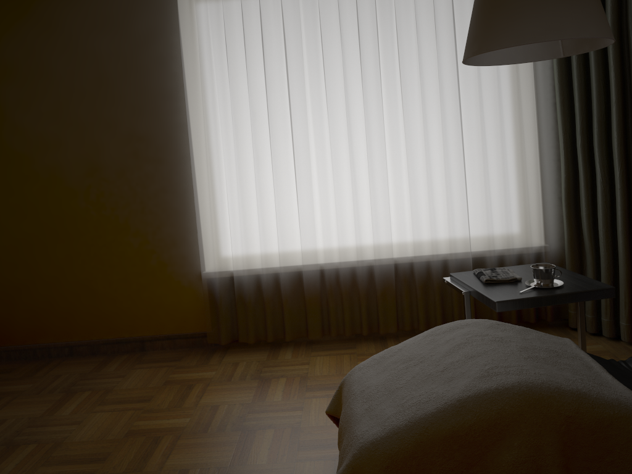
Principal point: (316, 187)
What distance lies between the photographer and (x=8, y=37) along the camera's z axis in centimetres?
334

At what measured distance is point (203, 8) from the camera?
3197 millimetres

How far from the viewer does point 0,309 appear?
3468mm

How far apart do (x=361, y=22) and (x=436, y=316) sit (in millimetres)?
1786

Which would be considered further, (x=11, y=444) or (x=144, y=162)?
(x=144, y=162)

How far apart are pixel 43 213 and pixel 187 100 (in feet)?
3.86

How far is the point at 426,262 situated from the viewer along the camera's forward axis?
3.25 meters

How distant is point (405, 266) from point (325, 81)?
119 cm

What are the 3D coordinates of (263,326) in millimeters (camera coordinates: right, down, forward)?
(-322, 844, 3329)

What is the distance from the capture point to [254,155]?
3.21m

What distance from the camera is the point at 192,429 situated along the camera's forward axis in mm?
2386

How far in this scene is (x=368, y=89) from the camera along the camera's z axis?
10.4 feet

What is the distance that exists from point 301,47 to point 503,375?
2224 mm

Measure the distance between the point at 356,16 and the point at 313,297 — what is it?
5.48 ft

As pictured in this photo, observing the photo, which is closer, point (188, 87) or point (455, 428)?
point (455, 428)

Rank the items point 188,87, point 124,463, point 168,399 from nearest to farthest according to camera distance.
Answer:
point 124,463 < point 168,399 < point 188,87

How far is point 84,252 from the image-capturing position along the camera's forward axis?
3416 mm

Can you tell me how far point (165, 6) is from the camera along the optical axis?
328 cm

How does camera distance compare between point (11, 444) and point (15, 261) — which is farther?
point (15, 261)

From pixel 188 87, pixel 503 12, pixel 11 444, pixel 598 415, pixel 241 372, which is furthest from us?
pixel 188 87

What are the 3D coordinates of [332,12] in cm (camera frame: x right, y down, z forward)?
(10, -102, 317)

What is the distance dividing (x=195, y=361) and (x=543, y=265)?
78.7 inches

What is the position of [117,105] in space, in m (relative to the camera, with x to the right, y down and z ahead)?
(-1.22, -0.51, 3.34)
